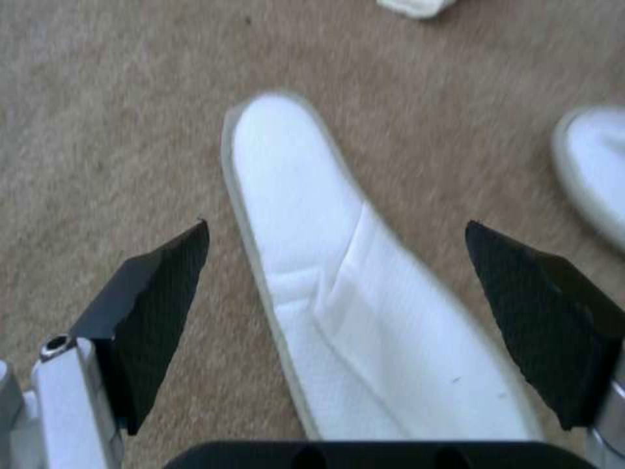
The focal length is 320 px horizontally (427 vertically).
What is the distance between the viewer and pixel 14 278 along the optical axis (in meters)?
0.213

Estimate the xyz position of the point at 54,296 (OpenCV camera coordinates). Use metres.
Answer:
(-0.174, 0.031, 0.208)

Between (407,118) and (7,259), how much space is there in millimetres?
308

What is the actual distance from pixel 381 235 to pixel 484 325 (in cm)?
7.7

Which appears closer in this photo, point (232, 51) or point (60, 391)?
point (60, 391)

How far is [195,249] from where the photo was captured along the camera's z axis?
11.3cm

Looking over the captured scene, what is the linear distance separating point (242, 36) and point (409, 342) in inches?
10.15

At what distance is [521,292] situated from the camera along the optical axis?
92mm

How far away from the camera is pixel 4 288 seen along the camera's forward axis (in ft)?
0.691

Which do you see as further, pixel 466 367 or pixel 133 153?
pixel 133 153

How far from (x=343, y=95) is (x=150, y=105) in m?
0.167

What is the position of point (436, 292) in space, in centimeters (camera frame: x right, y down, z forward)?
(7.1, 2.5, 17.8)

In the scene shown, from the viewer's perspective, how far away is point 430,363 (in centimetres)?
15.9

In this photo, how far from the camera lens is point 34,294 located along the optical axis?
20.9 cm

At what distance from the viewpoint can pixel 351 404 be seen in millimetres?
159

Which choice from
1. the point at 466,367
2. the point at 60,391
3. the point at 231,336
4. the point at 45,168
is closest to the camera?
the point at 60,391

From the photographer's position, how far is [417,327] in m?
0.166

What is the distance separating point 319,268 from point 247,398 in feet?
0.232

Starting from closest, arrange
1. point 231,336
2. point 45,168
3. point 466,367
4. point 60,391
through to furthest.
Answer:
point 60,391 → point 466,367 → point 231,336 → point 45,168

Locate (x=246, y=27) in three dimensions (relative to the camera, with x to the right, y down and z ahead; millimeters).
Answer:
(-64, -151, 303)

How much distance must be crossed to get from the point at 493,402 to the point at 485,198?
4.61 inches

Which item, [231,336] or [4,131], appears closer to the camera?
[231,336]

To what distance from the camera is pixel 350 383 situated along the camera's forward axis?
162 millimetres
